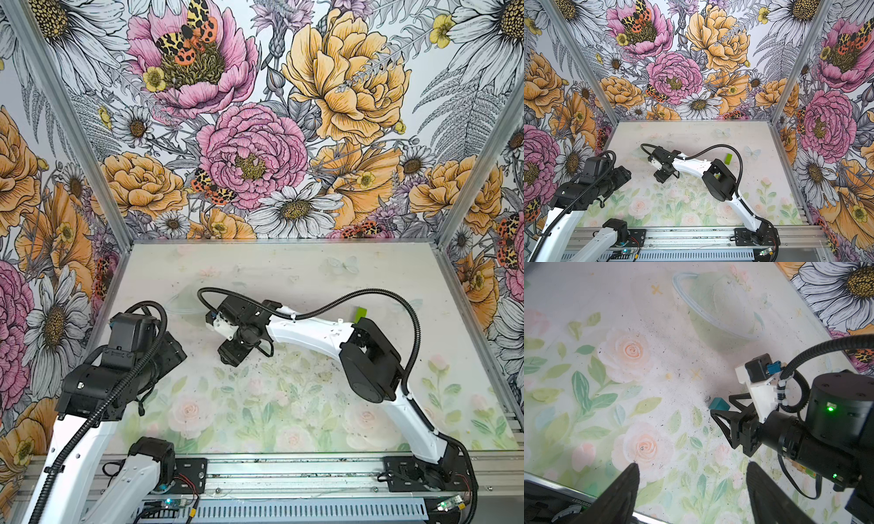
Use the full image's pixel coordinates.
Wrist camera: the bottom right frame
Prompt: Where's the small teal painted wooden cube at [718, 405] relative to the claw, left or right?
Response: right

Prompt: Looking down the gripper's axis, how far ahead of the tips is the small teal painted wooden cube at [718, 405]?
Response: about 20.9 cm

